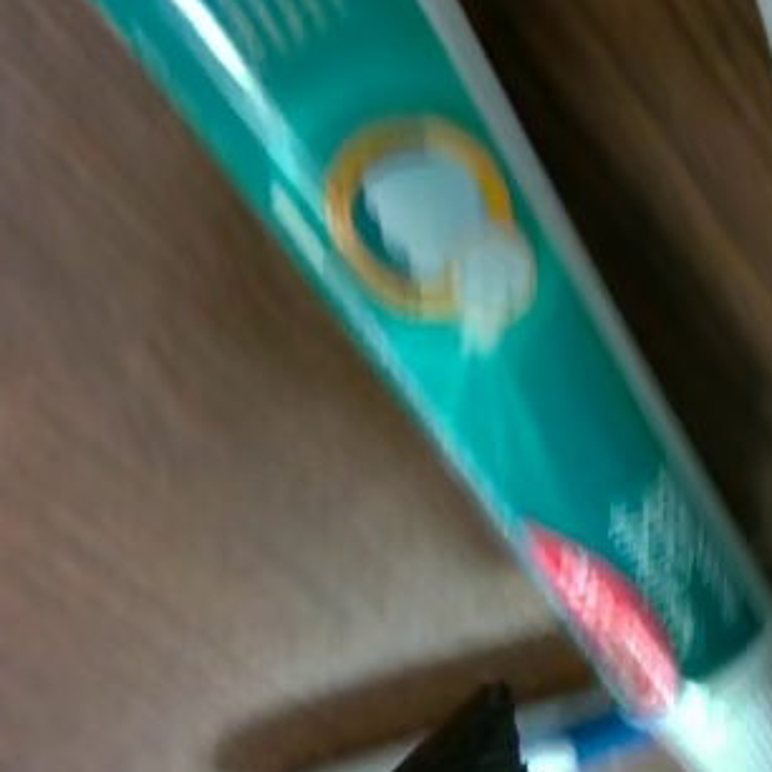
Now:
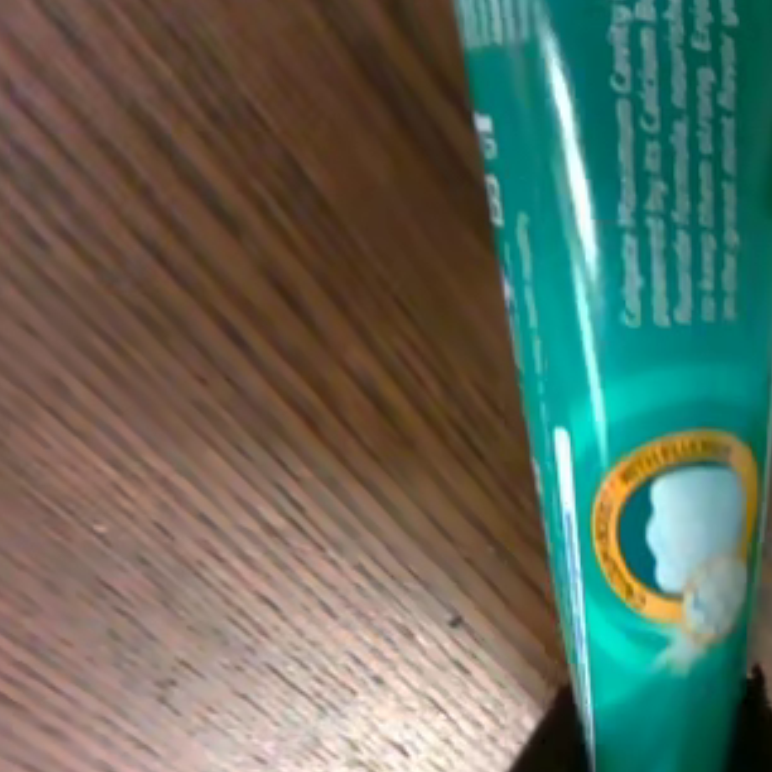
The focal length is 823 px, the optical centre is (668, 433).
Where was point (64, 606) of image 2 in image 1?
[87, 389]
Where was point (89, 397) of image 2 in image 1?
[90, 180]
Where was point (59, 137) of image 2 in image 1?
out of view
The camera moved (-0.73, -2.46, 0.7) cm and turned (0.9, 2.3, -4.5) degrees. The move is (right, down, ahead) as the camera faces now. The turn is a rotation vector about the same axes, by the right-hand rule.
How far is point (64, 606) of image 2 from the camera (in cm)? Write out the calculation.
Match in image 1: (87, 389)
Lens distortion: too large to triangulate
Estimated depth: about 7.6 cm
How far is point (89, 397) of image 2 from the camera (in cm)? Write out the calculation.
Match in image 1: (90, 180)
Lens distortion: too large to triangulate
Estimated depth: about 6.9 cm
